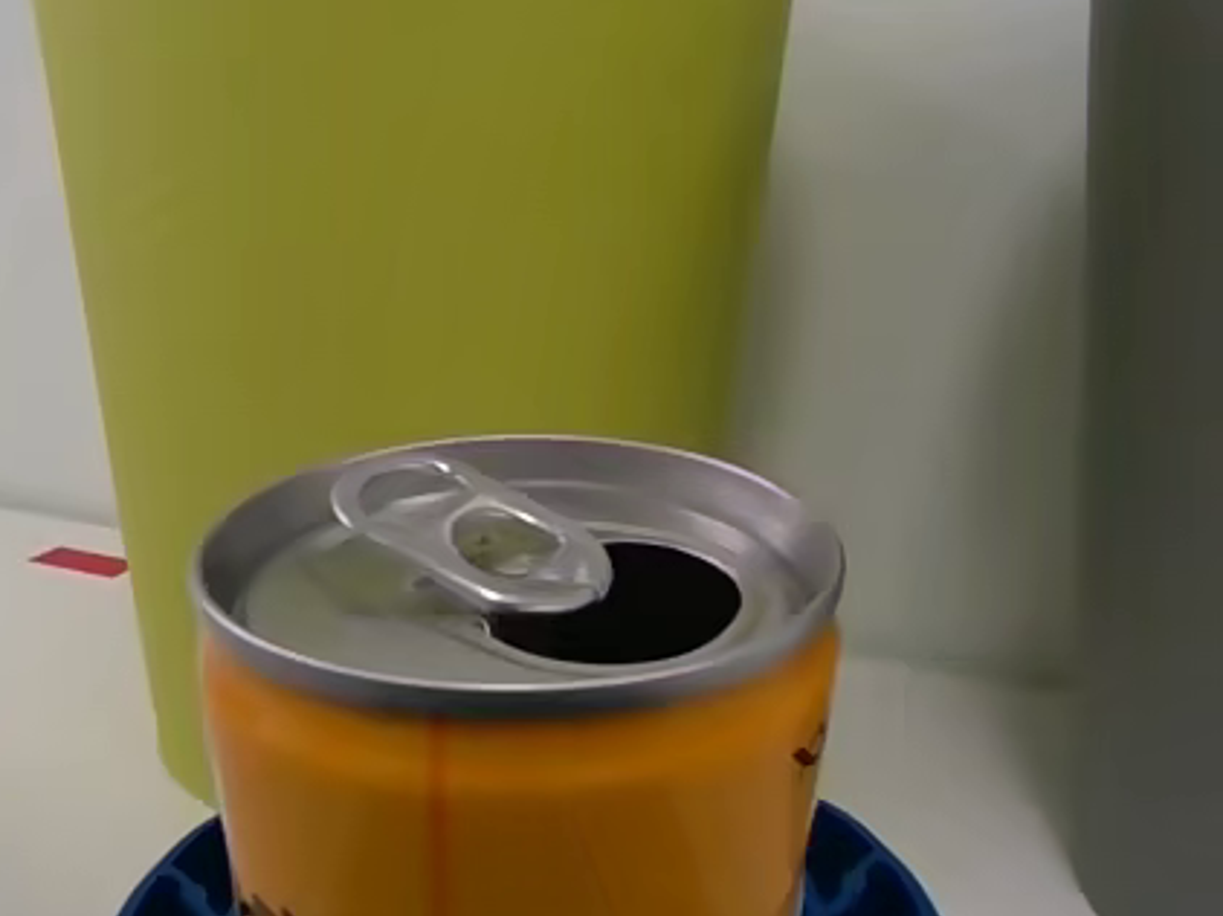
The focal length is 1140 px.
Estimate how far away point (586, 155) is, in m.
0.23
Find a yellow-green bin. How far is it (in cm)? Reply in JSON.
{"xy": [308, 128], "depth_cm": 21.9}
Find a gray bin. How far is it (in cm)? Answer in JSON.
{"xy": [1149, 807], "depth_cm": 23.3}
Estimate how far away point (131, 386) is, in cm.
26.6
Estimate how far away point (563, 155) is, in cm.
22.7
